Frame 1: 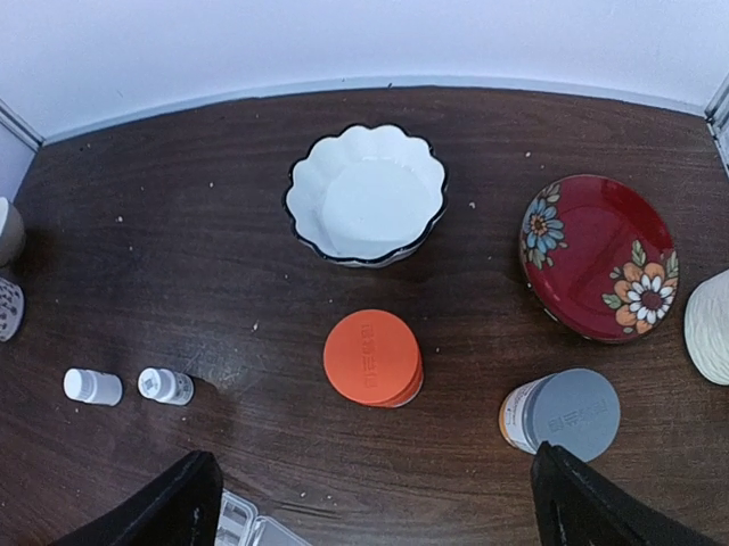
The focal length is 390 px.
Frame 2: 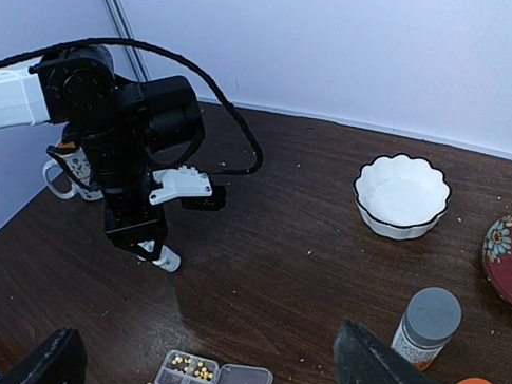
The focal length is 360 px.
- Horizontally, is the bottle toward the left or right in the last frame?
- Right
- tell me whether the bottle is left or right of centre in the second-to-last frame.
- Left
